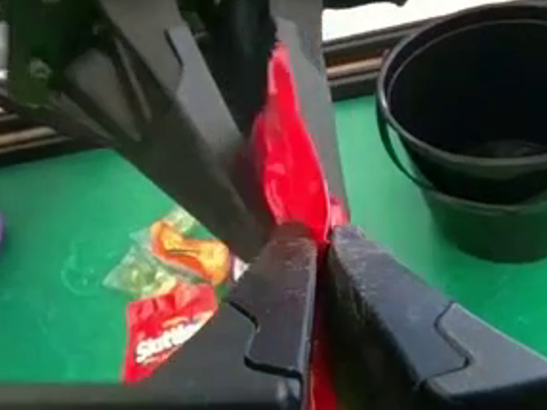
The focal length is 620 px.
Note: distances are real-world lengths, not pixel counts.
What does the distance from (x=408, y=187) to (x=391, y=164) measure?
30 millimetres

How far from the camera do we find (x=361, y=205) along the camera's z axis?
1.580 ft

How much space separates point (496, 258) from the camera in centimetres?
41.3

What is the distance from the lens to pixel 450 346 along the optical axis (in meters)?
0.066

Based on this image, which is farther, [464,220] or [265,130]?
[464,220]

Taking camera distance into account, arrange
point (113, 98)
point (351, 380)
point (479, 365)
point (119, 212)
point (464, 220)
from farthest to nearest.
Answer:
1. point (119, 212)
2. point (464, 220)
3. point (113, 98)
4. point (351, 380)
5. point (479, 365)

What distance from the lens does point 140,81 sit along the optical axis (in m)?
0.133

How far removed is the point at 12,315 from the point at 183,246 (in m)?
0.156

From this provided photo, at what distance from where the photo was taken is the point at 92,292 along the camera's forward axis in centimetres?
49.9

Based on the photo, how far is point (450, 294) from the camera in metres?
0.411

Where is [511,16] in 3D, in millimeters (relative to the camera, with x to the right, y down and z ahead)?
(159, -126, 406)

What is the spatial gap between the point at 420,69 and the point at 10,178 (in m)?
0.432

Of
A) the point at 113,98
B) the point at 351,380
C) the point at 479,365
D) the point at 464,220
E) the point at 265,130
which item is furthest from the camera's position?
the point at 464,220

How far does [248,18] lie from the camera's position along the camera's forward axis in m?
0.154

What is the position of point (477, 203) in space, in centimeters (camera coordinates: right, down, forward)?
(11.5, -0.2, 35.2)

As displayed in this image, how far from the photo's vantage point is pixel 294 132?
0.119m

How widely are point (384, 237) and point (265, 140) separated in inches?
13.52

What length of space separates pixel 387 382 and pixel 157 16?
0.302 feet

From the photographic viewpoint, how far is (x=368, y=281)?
0.083m

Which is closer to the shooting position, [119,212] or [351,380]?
[351,380]

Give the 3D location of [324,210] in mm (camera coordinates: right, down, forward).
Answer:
(9, 1, 109)

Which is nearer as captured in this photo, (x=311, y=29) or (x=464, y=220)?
(x=311, y=29)

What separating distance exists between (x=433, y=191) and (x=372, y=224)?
104 millimetres
